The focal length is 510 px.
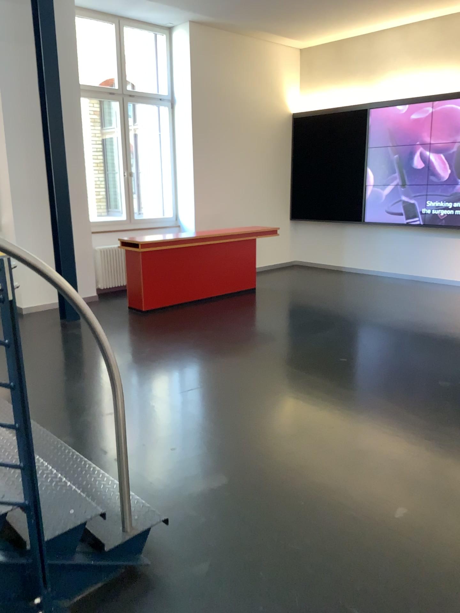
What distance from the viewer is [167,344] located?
4898mm

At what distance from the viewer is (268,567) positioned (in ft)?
7.02

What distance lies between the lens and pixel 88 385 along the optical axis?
4184 mm

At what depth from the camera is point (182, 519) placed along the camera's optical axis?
244cm

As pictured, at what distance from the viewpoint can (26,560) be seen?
1777 millimetres

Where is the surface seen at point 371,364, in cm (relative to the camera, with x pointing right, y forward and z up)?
(125, 449, -56)

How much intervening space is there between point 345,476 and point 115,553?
1.32 m

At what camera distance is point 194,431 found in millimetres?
3332

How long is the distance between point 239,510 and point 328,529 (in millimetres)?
431

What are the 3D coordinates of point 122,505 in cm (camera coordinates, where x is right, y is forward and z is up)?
(-44, 209, -84)

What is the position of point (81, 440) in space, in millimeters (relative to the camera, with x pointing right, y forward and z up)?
(-883, 3061, -843)

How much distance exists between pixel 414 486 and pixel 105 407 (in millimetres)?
2159

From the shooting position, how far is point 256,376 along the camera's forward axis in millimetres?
4238

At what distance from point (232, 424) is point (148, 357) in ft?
4.72

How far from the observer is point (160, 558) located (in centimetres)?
220

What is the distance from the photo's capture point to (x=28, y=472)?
64.0 inches

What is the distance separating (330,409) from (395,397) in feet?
1.83
